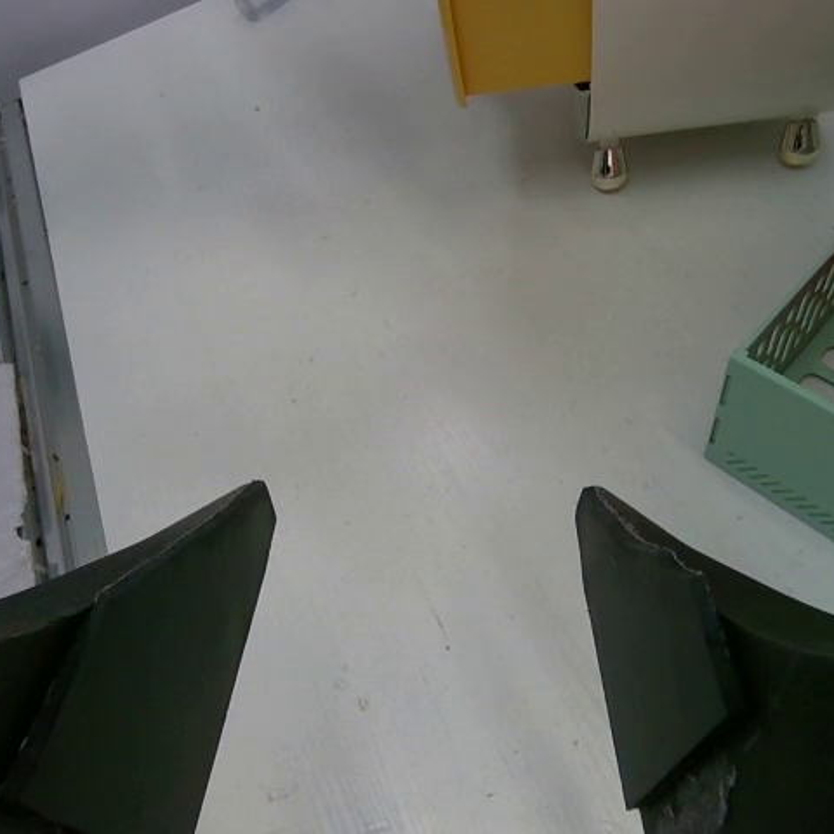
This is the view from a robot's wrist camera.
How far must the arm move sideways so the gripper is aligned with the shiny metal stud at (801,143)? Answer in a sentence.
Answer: Relative to the jaws, the side-to-side position of the shiny metal stud at (801,143) is 23.1 centimeters to the right.
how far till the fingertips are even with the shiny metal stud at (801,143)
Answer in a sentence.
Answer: Counting only the direction the gripper points, the shiny metal stud at (801,143) is ahead of the jaw tips by 34.0 centimeters.
